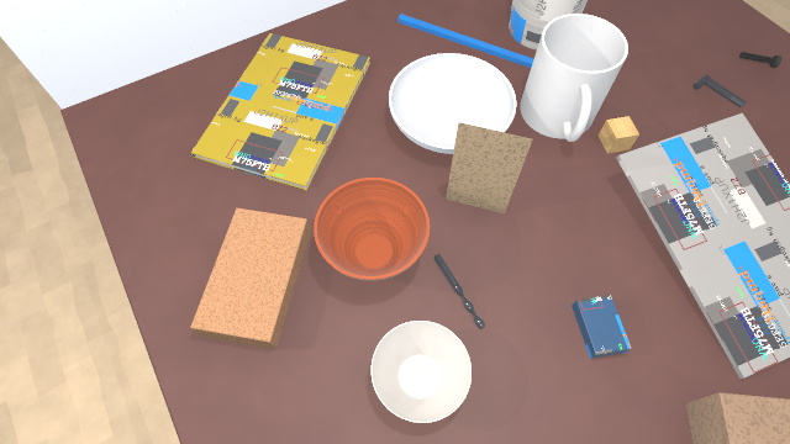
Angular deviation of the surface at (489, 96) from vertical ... 51 degrees
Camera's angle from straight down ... 29 degrees
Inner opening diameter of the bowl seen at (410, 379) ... 9 centimetres
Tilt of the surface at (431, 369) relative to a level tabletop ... 1 degree
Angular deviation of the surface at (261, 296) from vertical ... 90 degrees
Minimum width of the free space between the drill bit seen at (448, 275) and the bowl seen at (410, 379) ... 4 centimetres
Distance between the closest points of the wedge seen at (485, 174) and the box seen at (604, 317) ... 12 centimetres
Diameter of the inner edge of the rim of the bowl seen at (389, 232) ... 10 centimetres
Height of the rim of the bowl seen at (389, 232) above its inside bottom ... 6 centimetres
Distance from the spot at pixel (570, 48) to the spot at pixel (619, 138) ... 12 centimetres
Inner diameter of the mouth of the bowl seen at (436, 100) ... 14 centimetres
